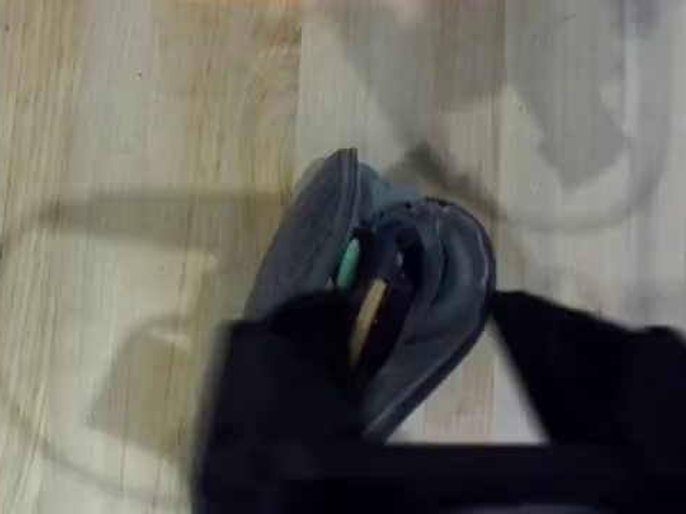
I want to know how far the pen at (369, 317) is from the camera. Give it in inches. Approximately 11.5in.
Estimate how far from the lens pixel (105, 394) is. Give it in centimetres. Roughly 29.5cm.
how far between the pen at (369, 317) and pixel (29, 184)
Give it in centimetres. Roughly 21.3cm in a straight line.
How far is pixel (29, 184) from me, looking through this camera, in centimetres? Estimated at 29.3cm.
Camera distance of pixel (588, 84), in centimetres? Close to 37.2cm.
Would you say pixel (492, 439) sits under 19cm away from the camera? no
